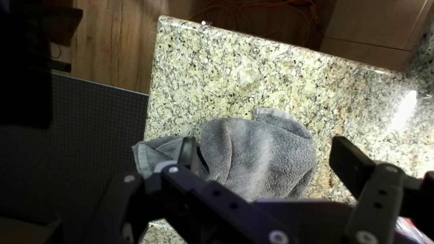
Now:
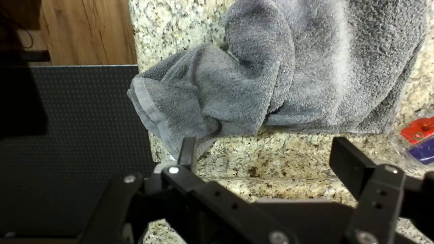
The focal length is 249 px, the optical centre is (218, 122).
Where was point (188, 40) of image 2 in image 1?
[179, 130]
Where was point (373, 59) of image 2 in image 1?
[279, 175]
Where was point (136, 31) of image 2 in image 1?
[148, 117]
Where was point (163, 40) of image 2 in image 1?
[164, 126]
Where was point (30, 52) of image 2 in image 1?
[55, 61]
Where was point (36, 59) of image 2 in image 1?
[59, 68]
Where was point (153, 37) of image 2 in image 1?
[158, 123]
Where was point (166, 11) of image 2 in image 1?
[170, 112]
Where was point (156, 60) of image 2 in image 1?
[156, 136]
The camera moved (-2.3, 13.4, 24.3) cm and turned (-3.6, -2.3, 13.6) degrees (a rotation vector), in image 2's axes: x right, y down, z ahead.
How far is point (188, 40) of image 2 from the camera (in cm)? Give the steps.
In image 1: (179, 130)
Lens distortion: small
With the camera's turn undone = (179, 130) rotated by (3.6, 2.3, -13.6) degrees = (190, 122)
Parallax in y = 122 - 40 = 82 px
Pixels from centre = 122 - 122 = 0 px
Depth = (focal length * move down - pixels from centre * move ahead) / parallax = (249 * 13.4 - 0 * 24.3) / 82 = (3336.6 - 0) / 82 = 3336.6 / 82 = 40.7 cm
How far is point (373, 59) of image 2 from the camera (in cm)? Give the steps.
In image 1: (279, 175)
Lens distortion: small
With the camera's turn undone = (279, 175) rotated by (3.6, 2.3, -13.6) degrees = (298, 143)
Parallax in y = 143 - 59 = 84 px
Pixels from centre = 143 - 122 = 21 px
Depth = (focal length * move down - pixels from centre * move ahead) / parallax = (249 * 13.4 - 21 * 24.3) / 84 = (3336.6 - 510.3) / 84 = 2826.3 / 84 = 33.6 cm
